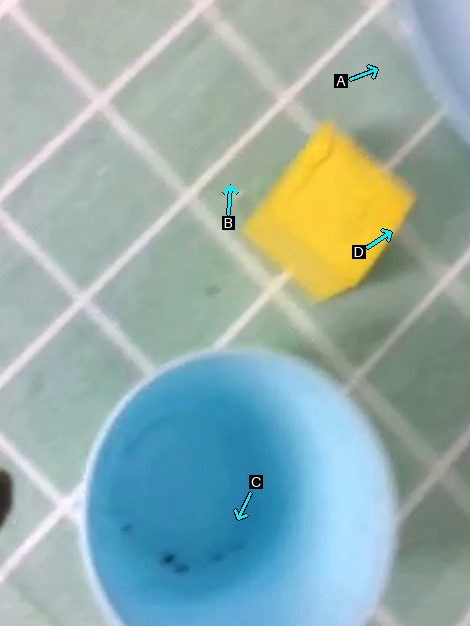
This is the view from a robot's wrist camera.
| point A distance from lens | 35.2 cm |
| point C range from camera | 32.5 cm |
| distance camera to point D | 31.0 cm |
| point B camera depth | 33.7 cm |
